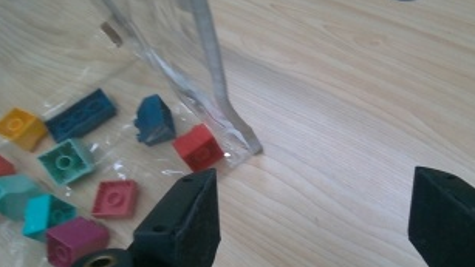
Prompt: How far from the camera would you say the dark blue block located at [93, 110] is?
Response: Roughly 33.1 centimetres.

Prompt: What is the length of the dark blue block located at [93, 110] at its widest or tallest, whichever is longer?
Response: Roughly 6.3 centimetres.

